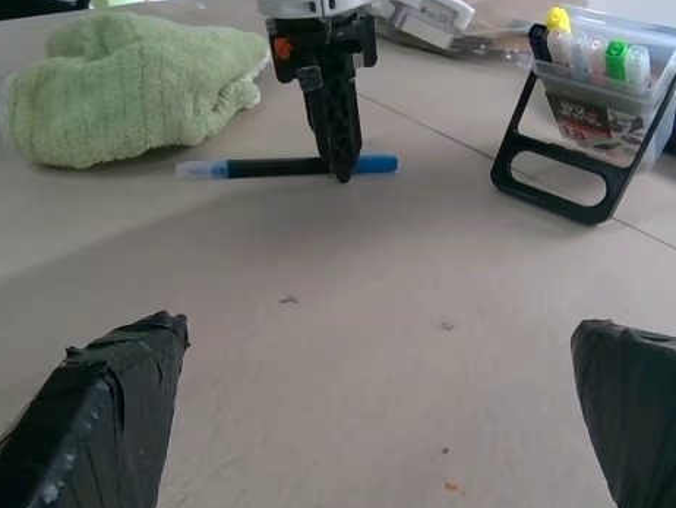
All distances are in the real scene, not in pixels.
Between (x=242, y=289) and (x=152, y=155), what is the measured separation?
0.478 ft

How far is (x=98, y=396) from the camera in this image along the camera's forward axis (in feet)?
0.216

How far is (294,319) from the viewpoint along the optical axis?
23.6 cm

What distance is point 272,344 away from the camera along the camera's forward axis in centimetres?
22.2

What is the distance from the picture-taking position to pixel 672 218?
356 mm

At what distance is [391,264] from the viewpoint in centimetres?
27.5

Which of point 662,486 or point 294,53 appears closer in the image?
point 662,486

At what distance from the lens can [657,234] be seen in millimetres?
337

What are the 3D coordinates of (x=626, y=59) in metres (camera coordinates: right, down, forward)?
(0.144, -0.097, 0.296)

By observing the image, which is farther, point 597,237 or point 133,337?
point 597,237

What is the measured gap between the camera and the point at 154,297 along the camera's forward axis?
0.244 m

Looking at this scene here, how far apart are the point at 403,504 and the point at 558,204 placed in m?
0.223

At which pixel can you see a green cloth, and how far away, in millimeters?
(135,85), 338 millimeters

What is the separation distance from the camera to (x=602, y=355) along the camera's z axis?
9.0cm

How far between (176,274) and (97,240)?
52 millimetres

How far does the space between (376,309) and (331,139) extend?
0.126 metres

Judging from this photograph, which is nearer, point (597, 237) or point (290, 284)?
point (290, 284)

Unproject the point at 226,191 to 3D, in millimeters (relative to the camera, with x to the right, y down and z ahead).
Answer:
(-62, -35, 320)
